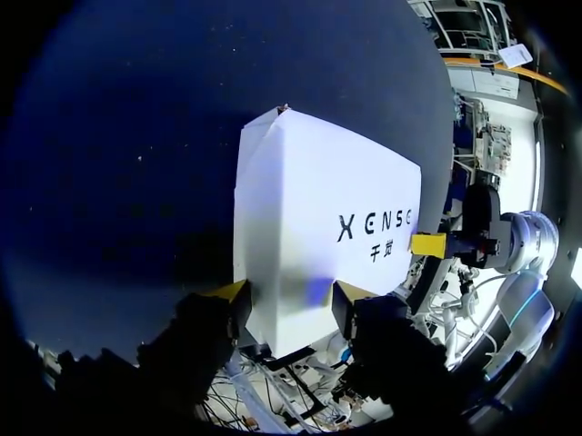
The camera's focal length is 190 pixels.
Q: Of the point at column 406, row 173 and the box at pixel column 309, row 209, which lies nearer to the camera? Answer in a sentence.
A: That's the box at pixel column 309, row 209.
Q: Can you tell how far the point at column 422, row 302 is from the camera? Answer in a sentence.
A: The point at column 422, row 302 sits about 101.5 cm away.
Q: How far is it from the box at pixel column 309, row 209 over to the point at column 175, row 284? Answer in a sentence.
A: The distance is about 10.2 cm.
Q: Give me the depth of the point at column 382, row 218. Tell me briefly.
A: Looks like 15.1 cm.
